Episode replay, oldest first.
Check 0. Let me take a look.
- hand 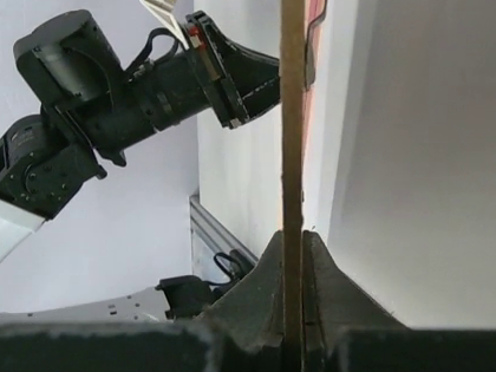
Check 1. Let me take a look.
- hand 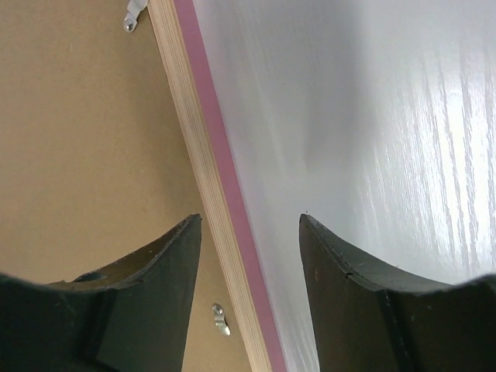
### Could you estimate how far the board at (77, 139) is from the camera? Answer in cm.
19.9 cm or so.

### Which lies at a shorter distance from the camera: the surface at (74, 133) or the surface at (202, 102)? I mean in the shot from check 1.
The nearer one is the surface at (202, 102).

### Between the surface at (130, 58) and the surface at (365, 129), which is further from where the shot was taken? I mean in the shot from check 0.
The surface at (130, 58) is the more distant one.

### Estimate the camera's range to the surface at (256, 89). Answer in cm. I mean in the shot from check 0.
It's roughly 41.8 cm from the lens.

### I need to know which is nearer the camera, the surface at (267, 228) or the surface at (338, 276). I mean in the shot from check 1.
The surface at (338, 276) is nearer.

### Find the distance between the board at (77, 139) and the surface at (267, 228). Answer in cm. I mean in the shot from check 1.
I'd say 13.8 cm.

